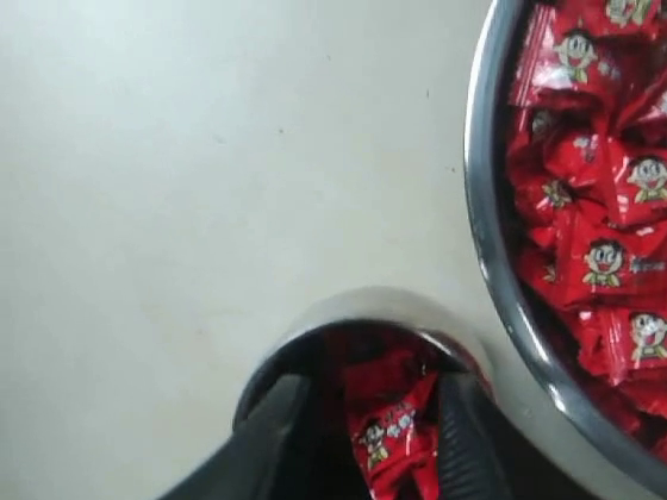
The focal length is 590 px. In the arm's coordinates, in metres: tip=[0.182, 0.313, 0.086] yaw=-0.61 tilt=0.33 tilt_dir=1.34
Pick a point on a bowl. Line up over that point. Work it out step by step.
Bowl: pixel (482, 179)
Where the gripper would land: (399, 350)
Gap right in the picture ≈ 0.025 m
Gap up in the picture ≈ 0.054 m
Picture right, in the arm's axes = (cos(yaw), sin(yaw)) = (cos(-0.61), sin(-0.61)) = (0.820, -0.573)
Picture up, in the arm's axes = (-sin(yaw), cos(yaw)) = (0.573, 0.820)
Move = gap right · picture right + gap up · picture up = 0.025 · (0.820, -0.573) + 0.054 · (0.573, 0.820) = (0.051, 0.030) m
Goal = tip + move = (0.182, 0.313) + (0.051, 0.030) = (0.233, 0.343) m
Length of the move = √(0.051² + 0.030²) = 0.059 m
Lined up already (within 0.02 m)? 0.059 ≥ 0.02, so no
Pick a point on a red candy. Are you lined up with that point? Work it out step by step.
Red candy: pixel (387, 435)
Where the gripper would land: (399, 350)
Gap right in the picture ≈ -0.002 m
Gap up in the picture ≈ -0.026 m
Picture right, in the arm's axes = (cos(yaw), sin(yaw)) = (cos(-0.61), sin(-0.61)) = (0.820, -0.573)
Picture up, in the arm's axes = (-sin(yaw), cos(yaw)) = (0.573, 0.820)
Move = gap right · picture right + gap up · picture up = -0.002 · (0.820, -0.573) + (-0.026) · (0.573, 0.820) = (-0.017, -0.020) m
Goal = tip + move = (0.182, 0.313) + (-0.017, -0.020) = (0.165, 0.293) m
Length of the move = √((-0.017)² + (-0.020)²) = 0.026 m
Lined up (within 0.02 m)? 0.026 ≥ 0.02, so no
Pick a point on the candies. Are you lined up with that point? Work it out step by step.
Candies: pixel (631, 238)
Where the gripper would land: (399, 350)
Gap right in the picture ≈ 0.070 m
Gap up in the picture ≈ 0.038 m
Picture right, in the arm's axes = (cos(yaw), sin(yaw)) = (cos(-0.61), sin(-0.61)) = (0.820, -0.573)
Picture up, in the arm's axes = (-sin(yaw), cos(yaw)) = (0.573, 0.820)
Move = gap right · picture right + gap up · picture up = 0.070 · (0.820, -0.573) + 0.038 · (0.573, 0.820) = (0.079, -0.009) m
Goal = tip + move = (0.182, 0.313) + (0.079, -0.009) = (0.261, 0.304) m
Length of the move = √(0.079² + (-0.009)²) = 0.080 m
Lined up (within 0.02 m)? 0.080 ≥ 0.02, so no
